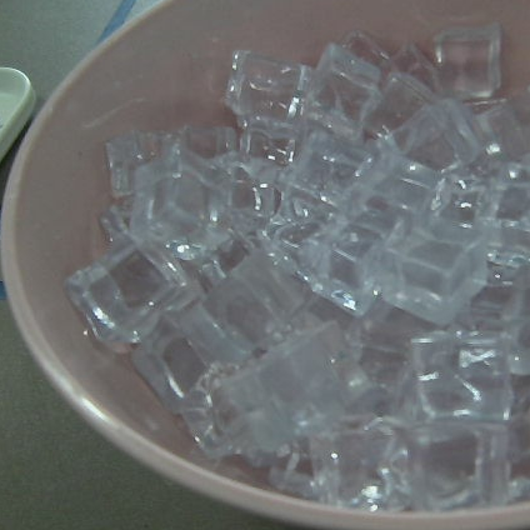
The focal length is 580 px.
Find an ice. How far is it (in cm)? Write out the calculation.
Location: (466, 50)
Endpoints: (467, 27), (471, 98)
Apparent size = √((471 - 467)² + (98 - 27)²) = 71 px
Physical size ≈ 2.6 cm
Distance = focal length · physical size / apparent size = 580 · 2.6 / 71 = 21.2 cm
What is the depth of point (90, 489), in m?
0.198
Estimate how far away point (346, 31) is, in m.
0.223
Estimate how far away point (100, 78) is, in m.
0.180
